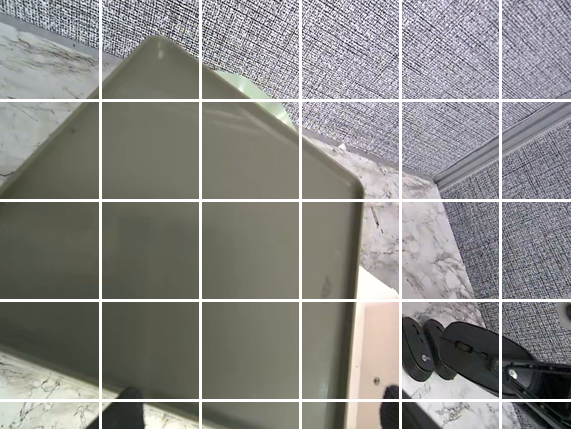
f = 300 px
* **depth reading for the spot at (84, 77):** 15.1 inches
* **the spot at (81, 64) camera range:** 15.3 inches
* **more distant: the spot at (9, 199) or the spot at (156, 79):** the spot at (156, 79)
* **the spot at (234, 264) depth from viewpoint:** 6.6 inches
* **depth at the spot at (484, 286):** 30.1 inches
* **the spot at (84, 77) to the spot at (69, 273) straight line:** 14.8 inches
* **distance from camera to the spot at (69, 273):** 4.8 inches
